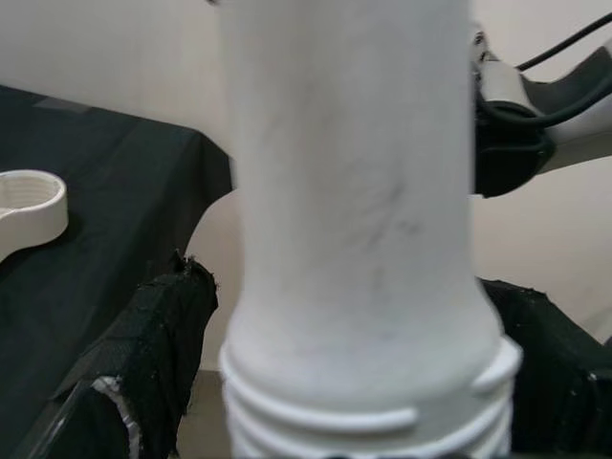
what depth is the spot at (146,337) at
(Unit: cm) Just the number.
6.6
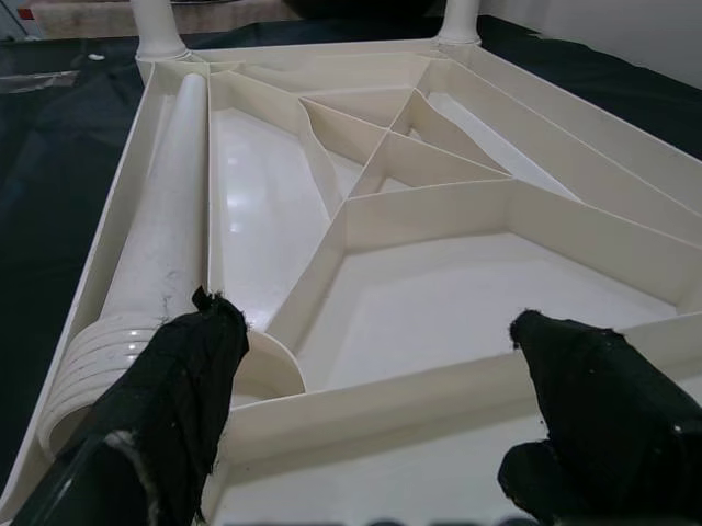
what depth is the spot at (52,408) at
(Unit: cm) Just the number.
12.2
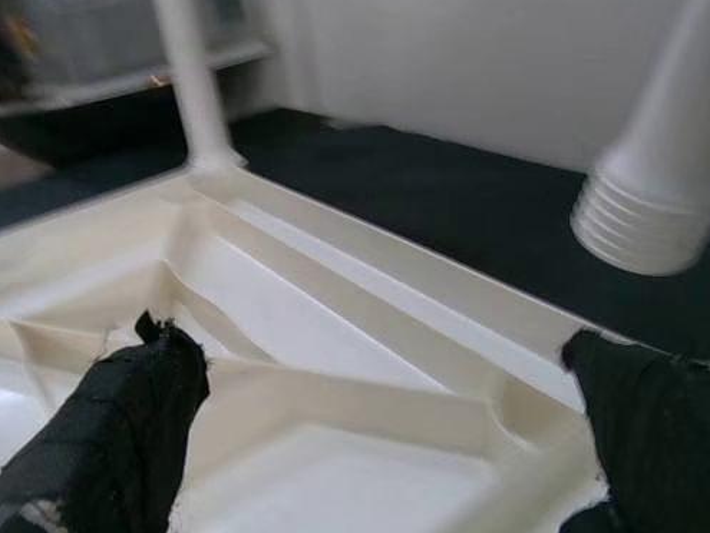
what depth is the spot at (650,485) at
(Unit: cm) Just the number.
7.8
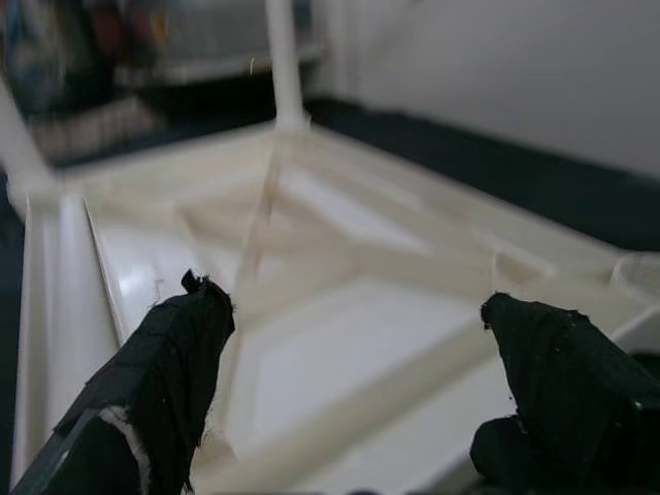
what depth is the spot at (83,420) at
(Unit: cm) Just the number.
5.7
